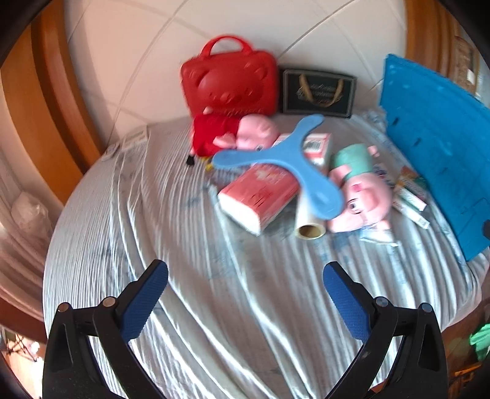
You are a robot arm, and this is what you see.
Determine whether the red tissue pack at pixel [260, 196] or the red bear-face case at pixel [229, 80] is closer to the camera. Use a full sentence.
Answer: Of the two, the red tissue pack at pixel [260, 196] and the red bear-face case at pixel [229, 80], the one nearest the camera is the red tissue pack.
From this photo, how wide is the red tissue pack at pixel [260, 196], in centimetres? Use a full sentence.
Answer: Edge to edge, the red tissue pack at pixel [260, 196] spans 12.2 cm.
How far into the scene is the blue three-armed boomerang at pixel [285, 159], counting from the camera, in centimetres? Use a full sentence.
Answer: Relative to the camera, the blue three-armed boomerang at pixel [285, 159] sits at a depth of 31.6 cm.
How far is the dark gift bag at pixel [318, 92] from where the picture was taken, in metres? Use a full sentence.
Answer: In camera coordinates, the dark gift bag at pixel [318, 92] has a depth of 0.505 m.
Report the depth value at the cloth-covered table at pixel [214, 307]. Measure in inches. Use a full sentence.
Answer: The cloth-covered table at pixel [214, 307] is at a depth of 9.4 in.
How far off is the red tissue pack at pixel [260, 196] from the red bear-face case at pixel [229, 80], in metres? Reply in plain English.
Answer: Straight-line distance, the red bear-face case at pixel [229, 80] to the red tissue pack at pixel [260, 196]: 0.377 m.
